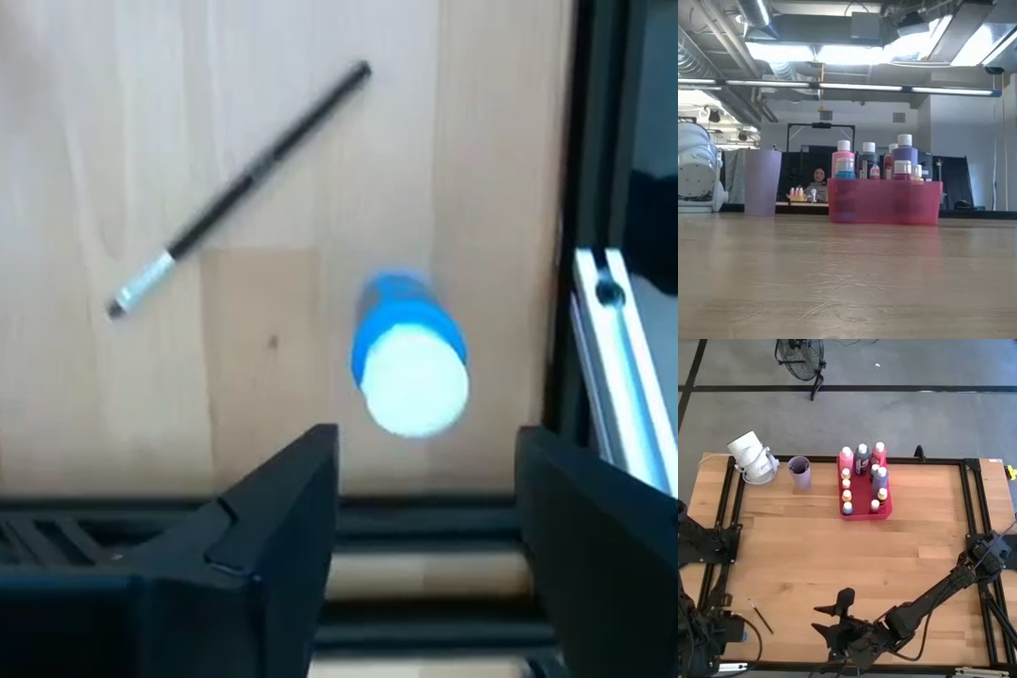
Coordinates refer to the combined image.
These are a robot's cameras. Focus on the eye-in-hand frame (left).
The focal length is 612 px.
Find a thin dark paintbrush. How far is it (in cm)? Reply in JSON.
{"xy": [240, 189], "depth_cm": 23.3}
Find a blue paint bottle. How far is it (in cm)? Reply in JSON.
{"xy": [409, 358], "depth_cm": 15.4}
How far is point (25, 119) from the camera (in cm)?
22.7
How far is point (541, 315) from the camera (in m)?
0.256
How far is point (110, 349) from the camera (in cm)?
25.0
